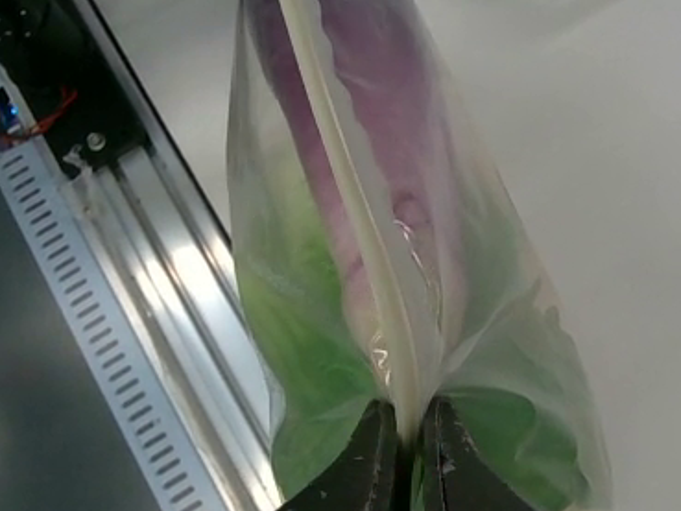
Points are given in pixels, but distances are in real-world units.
* **the spot at <78, 334> to the spot at <357, 320> dist:** 0.454 meters.
* **viewer distance to the spot at <357, 320>:** 0.142 meters.
* **point-to-point distance the spot at <386, 456>–the spot at <152, 482>:** 0.440 meters.
* **range to the spot at <152, 482>:** 0.507 meters.
* **depth at the spot at <109, 336>:** 0.545 meters.
* **measured depth of the spot at <174, 465>:** 0.508 meters.
* **closer to viewer the spot at <386, 456> vs the spot at <26, 344>:** The spot at <386, 456>.
